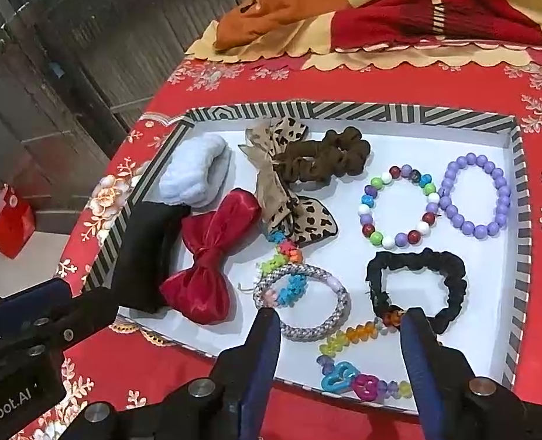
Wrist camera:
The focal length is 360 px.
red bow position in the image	x=206, y=257
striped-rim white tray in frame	yes
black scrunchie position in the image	x=417, y=283
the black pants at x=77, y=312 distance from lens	not found
